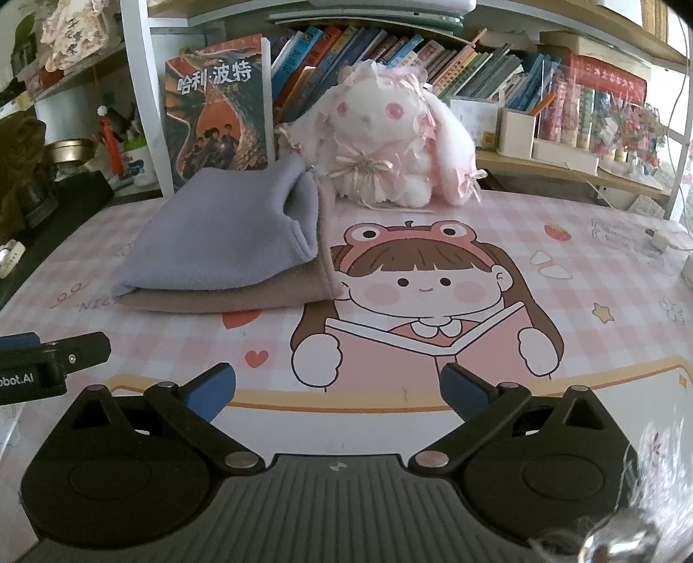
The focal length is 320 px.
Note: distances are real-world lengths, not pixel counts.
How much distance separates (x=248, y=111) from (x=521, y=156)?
396mm

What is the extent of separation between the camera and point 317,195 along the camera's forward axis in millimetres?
282

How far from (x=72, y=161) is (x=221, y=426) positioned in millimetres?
672

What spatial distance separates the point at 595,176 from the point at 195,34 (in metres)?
0.790

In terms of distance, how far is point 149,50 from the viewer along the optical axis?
1.050ft

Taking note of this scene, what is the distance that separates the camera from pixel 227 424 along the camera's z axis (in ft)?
0.581

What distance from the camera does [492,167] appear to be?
0.404 meters

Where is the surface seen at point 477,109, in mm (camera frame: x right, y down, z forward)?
(210, -265, 391)

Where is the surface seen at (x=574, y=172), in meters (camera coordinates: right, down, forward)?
(0.370, -0.180, 0.374)

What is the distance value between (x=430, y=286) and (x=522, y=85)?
39.6 cm

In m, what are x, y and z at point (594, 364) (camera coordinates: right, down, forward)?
(0.193, 0.056, 0.178)

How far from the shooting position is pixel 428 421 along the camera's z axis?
170mm

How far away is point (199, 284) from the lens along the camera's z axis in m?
0.225

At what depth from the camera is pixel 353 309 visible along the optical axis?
24.6cm

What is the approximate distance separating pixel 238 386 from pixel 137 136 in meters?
0.648

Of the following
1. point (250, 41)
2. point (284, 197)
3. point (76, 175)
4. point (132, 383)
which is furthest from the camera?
point (76, 175)

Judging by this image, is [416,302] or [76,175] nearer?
[416,302]

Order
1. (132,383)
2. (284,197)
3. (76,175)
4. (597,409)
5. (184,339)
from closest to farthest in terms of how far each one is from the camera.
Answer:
(597,409) → (132,383) → (184,339) → (284,197) → (76,175)

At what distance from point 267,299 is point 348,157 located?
0.676ft

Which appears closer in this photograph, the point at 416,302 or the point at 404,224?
the point at 416,302

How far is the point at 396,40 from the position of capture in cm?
35.7

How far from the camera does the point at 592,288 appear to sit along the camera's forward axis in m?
0.239
